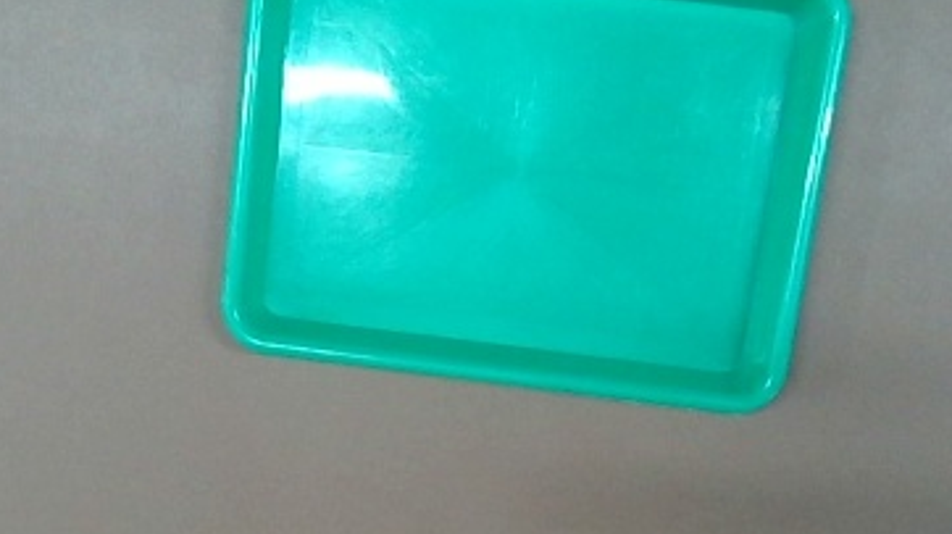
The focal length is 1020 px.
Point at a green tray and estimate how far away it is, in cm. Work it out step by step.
Position in the image: (330, 90)
Endpoints: (239, 132), (817, 195)
Size in pixels = √((817 − 239)² + (195 − 132)²) = 581 px
Real size ≈ 33.6 cm
Depth = focal length × real size / size in pixels = 1020 × 33.6 / 581 = 59.0 cm
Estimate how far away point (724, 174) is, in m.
0.602
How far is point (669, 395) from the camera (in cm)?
60.5
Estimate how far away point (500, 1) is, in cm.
59.3
